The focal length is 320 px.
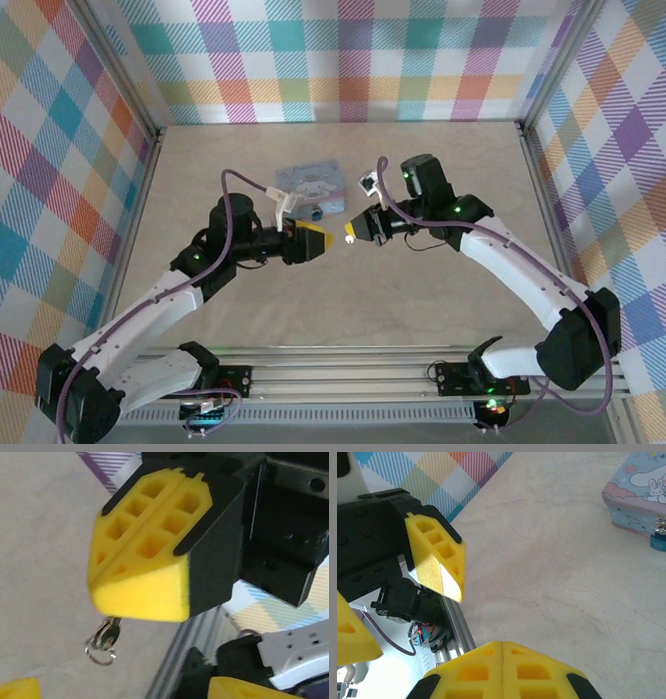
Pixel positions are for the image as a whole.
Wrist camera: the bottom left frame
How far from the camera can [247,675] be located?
430 mm

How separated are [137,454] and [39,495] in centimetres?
28.6

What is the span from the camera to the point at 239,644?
0.464 metres

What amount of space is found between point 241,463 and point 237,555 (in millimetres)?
42

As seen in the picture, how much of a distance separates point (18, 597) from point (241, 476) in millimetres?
334

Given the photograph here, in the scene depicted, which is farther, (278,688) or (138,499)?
(278,688)

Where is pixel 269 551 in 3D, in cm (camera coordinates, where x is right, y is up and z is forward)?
(4.8, 1.1, 15.7)

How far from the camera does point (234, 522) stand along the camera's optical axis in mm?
129

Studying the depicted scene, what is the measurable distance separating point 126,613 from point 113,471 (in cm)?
67.9

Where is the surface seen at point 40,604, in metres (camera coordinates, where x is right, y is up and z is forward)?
(-0.160, -0.038, 0.401)

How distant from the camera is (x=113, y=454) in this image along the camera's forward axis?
0.731m

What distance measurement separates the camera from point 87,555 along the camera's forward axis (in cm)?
52.3

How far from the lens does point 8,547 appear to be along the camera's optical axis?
16.07 inches

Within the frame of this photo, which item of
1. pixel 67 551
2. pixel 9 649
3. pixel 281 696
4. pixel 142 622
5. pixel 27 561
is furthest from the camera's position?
pixel 142 622

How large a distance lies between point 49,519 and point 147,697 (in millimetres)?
310

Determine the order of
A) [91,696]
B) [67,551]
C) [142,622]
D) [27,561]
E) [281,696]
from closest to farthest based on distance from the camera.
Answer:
1. [281,696]
2. [91,696]
3. [27,561]
4. [67,551]
5. [142,622]

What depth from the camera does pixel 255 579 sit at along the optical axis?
16.8 cm

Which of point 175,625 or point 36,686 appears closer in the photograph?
point 36,686

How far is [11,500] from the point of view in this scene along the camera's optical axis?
0.458m

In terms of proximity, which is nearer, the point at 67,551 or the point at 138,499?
the point at 138,499

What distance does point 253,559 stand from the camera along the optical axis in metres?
0.163

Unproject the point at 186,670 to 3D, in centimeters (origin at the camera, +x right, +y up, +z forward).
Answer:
(3.5, -15.8, 54.8)

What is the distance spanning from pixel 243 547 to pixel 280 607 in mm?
656
